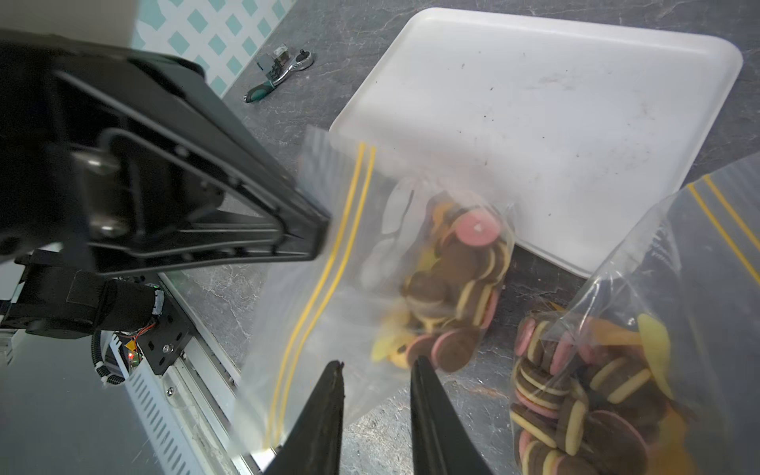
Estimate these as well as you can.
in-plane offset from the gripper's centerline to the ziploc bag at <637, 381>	16.2cm to the right / 6.4cm down.
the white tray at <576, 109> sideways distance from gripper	22.4cm to the right.
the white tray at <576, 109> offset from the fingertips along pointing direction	25.9cm.
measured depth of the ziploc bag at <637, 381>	16.4cm.
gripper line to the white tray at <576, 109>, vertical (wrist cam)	6.7cm up.
